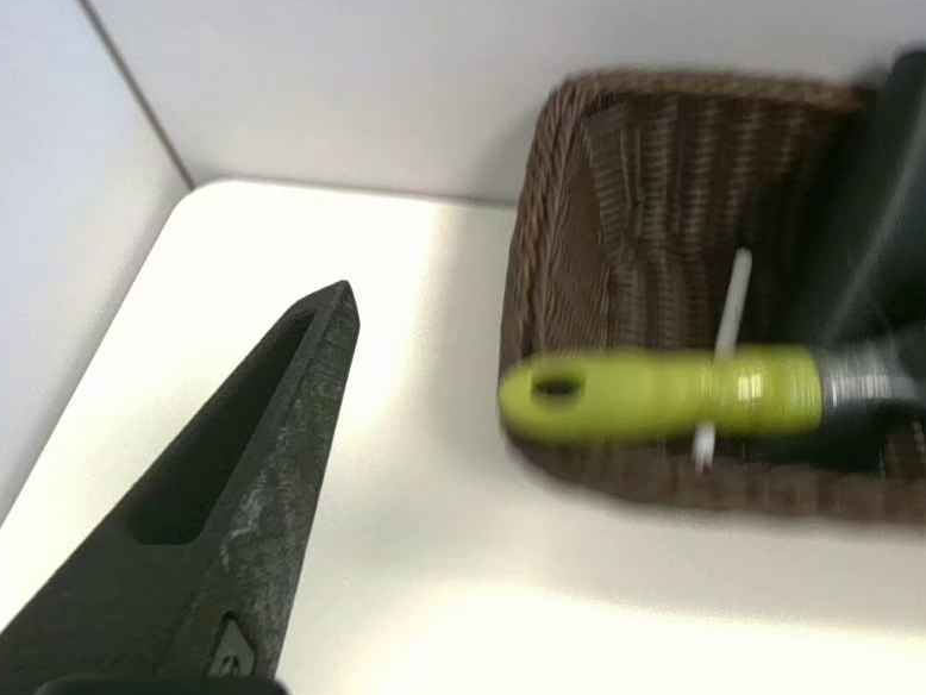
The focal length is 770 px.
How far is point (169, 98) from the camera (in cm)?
40.4
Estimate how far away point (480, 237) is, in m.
0.43
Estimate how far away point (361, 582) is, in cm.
32.4
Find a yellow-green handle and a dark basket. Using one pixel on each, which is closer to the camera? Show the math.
Yellow-green handle: pixel (588, 396), depth ≈ 24.3 cm
Dark basket: pixel (673, 158), depth ≈ 36.8 cm
Depths: 24.3 < 36.8
Closer: yellow-green handle
